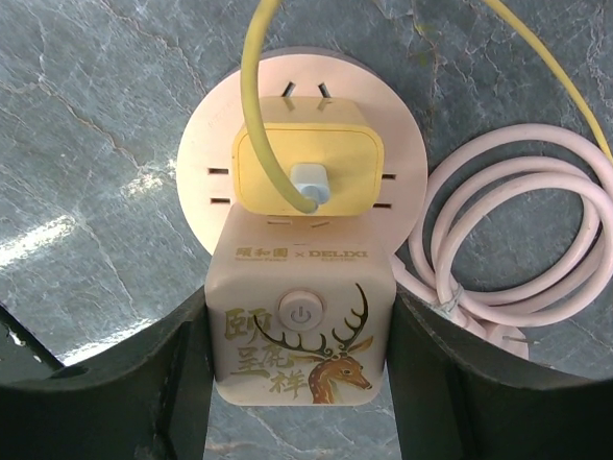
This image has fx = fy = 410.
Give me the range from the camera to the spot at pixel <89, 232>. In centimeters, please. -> roughly 20 centimeters
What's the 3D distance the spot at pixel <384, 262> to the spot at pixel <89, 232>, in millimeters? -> roughly 155 millimeters
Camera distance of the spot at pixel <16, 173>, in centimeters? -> roughly 19 centimeters
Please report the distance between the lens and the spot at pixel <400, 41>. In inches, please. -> roughly 6 inches
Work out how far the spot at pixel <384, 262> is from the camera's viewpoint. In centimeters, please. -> roughly 12 centimeters
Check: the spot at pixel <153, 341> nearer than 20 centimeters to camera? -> yes
